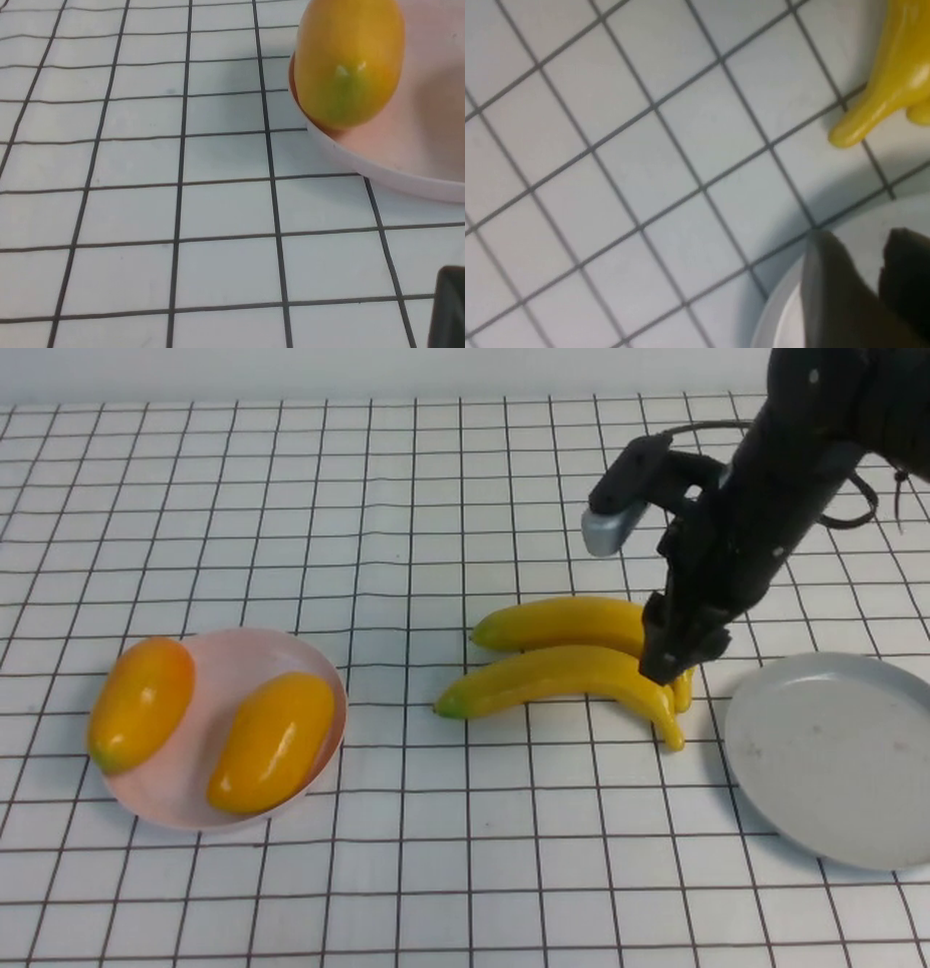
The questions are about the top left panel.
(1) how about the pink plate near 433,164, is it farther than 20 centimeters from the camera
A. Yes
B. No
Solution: A. Yes
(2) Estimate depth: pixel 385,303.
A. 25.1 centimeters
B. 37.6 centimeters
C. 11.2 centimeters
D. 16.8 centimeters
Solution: A. 25.1 centimeters
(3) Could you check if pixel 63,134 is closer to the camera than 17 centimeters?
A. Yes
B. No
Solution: B. No
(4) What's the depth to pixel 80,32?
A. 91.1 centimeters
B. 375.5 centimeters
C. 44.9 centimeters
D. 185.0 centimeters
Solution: C. 44.9 centimeters
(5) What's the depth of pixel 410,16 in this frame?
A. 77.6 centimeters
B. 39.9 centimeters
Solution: B. 39.9 centimeters
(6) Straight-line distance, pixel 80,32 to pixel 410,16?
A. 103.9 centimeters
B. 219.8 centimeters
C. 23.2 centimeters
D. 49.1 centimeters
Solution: C. 23.2 centimeters
